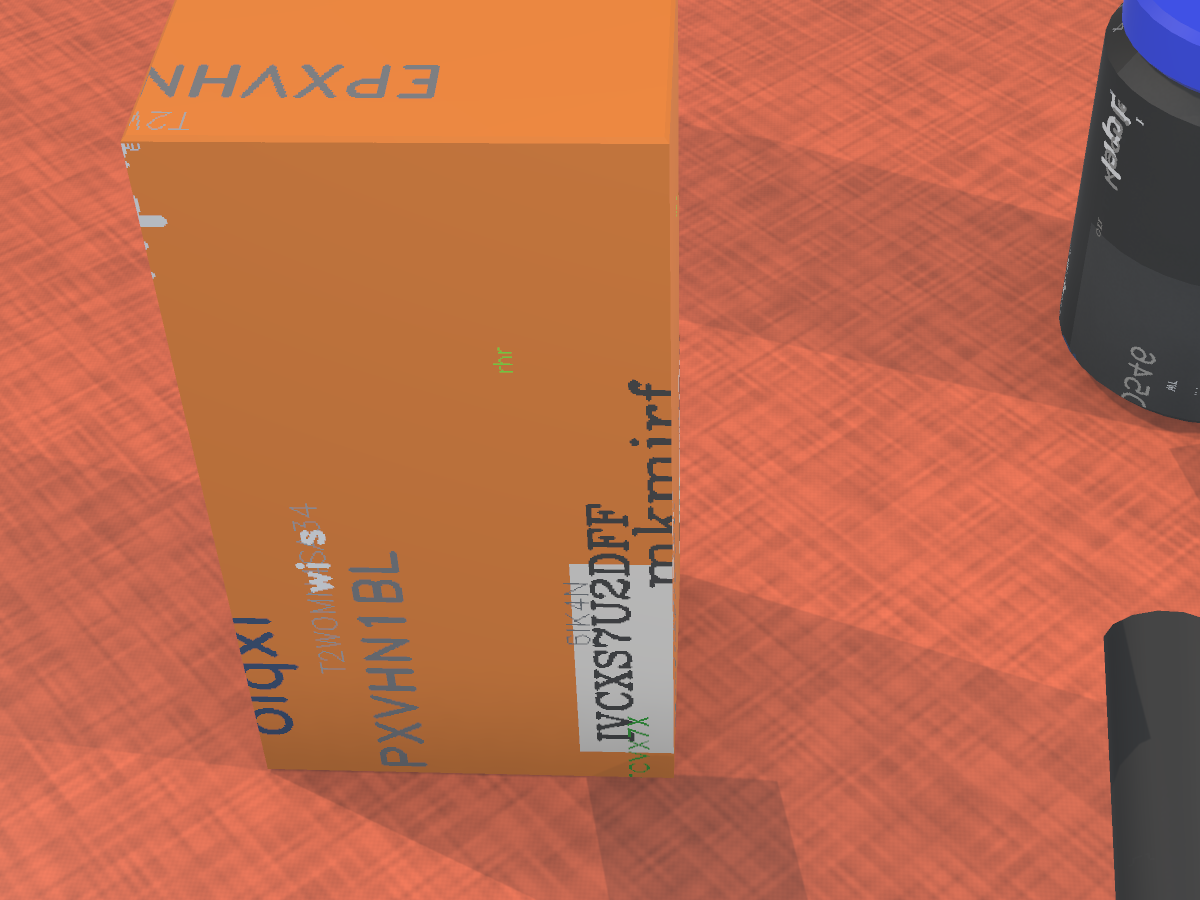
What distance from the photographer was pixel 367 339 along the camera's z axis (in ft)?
1.19

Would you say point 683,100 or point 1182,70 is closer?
point 1182,70

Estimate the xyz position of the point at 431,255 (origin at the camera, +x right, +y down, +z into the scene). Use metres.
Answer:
(-0.029, -0.034, 0.348)

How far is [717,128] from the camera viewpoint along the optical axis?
2.069ft

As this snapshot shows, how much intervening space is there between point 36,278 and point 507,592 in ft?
0.80

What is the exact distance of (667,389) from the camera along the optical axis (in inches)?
14.46

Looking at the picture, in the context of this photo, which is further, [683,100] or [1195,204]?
[683,100]

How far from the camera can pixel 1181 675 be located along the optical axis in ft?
1.22

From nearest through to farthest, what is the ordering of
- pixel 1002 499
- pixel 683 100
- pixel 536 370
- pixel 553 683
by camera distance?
pixel 536 370 → pixel 553 683 → pixel 1002 499 → pixel 683 100

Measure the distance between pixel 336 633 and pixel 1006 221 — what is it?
267 millimetres

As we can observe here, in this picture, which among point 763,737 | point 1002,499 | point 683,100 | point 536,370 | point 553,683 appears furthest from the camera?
point 683,100

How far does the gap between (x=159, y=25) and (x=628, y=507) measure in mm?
369

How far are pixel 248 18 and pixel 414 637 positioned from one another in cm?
13.3

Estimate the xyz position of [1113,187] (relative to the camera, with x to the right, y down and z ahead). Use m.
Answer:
(0.127, -0.065, 0.495)

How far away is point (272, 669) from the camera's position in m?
0.43

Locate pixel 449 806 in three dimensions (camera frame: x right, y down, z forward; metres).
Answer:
(-0.033, 0.079, 0.445)

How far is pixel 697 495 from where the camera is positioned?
1.683 feet

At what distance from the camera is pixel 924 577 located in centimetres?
49.0

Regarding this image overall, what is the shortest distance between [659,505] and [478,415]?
0.04 m

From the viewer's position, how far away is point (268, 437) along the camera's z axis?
0.38 m

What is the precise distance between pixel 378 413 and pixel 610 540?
5.4 centimetres

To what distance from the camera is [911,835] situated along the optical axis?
43.6 cm

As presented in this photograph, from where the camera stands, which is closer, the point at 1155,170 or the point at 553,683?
the point at 553,683
